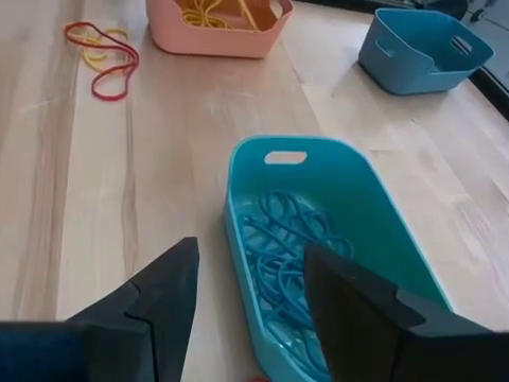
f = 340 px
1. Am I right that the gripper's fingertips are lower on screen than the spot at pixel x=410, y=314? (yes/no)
No.
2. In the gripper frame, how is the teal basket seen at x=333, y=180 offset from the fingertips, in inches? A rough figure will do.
3 right, 1 down and 6 forward
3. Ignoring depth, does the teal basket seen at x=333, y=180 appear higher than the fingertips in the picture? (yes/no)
Yes.
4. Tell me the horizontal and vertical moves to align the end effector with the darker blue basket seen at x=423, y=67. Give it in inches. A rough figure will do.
9 right and 2 up
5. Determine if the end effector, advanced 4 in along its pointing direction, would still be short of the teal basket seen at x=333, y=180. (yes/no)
Yes.
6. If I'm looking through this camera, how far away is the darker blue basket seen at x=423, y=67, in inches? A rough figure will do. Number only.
15
